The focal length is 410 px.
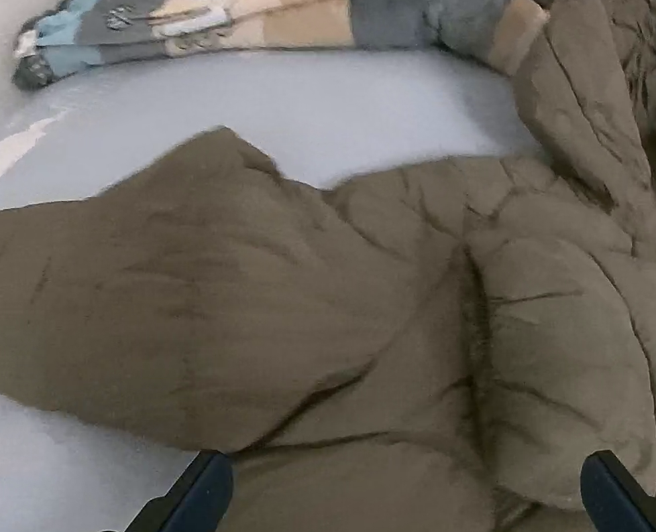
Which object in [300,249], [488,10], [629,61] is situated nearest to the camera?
[300,249]

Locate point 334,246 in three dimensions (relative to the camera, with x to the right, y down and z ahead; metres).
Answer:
(0.003, -0.009, 0.198)

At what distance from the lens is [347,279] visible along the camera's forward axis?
18.2cm

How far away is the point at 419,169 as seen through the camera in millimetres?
269

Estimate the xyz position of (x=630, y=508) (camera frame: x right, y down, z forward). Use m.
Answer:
(0.062, 0.050, 0.058)

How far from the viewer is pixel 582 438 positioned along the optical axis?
0.105 m

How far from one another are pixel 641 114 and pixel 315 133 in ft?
1.008

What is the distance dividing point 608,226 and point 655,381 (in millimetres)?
147

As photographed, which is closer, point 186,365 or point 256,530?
point 256,530

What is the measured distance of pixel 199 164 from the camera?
0.213 meters

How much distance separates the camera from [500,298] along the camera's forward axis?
0.136 meters

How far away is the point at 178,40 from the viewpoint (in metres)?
0.483

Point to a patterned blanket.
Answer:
[249,14]

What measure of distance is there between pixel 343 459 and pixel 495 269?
90mm

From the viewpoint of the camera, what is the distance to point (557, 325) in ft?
0.411

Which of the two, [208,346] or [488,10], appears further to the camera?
[488,10]

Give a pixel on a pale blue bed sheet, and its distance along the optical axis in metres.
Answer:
[276, 108], 0.381 metres

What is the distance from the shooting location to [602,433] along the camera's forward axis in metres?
0.103

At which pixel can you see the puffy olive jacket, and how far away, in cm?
[544,356], 11.9 cm

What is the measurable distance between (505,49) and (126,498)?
0.524 metres
